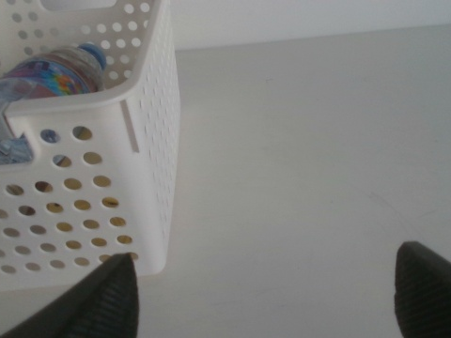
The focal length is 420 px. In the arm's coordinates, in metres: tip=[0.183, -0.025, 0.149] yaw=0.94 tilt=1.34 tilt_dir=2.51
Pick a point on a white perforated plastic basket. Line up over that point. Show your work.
White perforated plastic basket: at (96, 149)
Where the gripper would land: below the picture
Offset right in the picture ≈ -0.081 m
Offset up in the picture ≈ 0.096 m
Picture right, in the arm's axes = (cos(yaw), sin(yaw)) = (cos(0.94), sin(0.94)) = (0.590, 0.808)
Picture up, in the arm's axes = (-sin(yaw), cos(yaw)) = (-0.808, 0.590)
Move = offset right · picture right + offset up · picture up = -0.081 · (0.590, 0.808) + 0.096 · (-0.808, 0.590) = (-0.125, -0.009) m
Target = tip + move = (0.183, -0.025) + (-0.125, -0.009) = (0.058, -0.034) m
Distance to move = √((-0.125)² + (-0.009)²) = 0.125 m
Lined up before the move (within 0.02 m)? 0.125 ≥ 0.02, so no
